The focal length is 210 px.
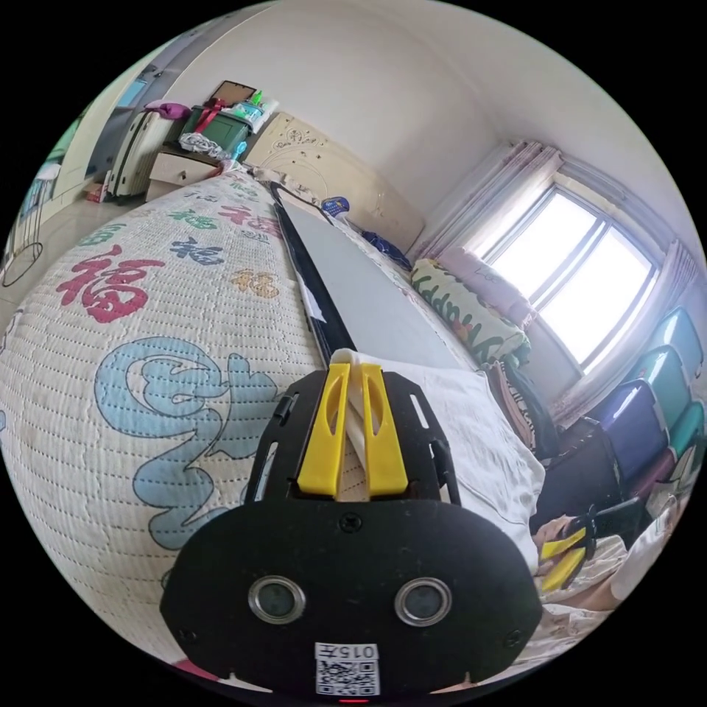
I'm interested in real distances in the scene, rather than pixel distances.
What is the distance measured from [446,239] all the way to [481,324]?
148.6cm

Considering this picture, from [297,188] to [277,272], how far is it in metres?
1.770

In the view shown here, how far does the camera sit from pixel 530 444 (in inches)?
24.05

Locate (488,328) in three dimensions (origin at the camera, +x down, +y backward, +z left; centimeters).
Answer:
(-20.4, -117.0, -84.5)

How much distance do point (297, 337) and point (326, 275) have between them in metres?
0.239

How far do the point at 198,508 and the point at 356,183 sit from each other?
2.669 m

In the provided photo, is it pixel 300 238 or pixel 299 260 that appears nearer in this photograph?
pixel 299 260

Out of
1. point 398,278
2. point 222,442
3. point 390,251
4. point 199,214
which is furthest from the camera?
point 390,251

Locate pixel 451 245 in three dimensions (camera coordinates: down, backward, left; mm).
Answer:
(-1311, -2005, -1064)

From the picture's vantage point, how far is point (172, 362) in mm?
134

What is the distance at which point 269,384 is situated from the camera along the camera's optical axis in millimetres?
189

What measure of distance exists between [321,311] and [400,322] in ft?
0.872

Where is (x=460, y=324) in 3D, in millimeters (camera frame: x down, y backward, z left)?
(-249, -1315, -711)

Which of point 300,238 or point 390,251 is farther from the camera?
point 390,251

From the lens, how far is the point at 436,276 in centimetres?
153.2

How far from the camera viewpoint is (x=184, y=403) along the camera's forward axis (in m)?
0.124

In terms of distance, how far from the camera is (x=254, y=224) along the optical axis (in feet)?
1.536

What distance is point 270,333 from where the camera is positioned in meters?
0.230

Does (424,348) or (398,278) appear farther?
(398,278)

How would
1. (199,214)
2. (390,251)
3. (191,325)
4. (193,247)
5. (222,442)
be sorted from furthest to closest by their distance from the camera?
(390,251) > (199,214) > (193,247) > (191,325) > (222,442)

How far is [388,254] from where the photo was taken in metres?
2.081

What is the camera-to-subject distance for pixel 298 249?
46.0 centimetres

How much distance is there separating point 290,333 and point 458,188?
3178mm
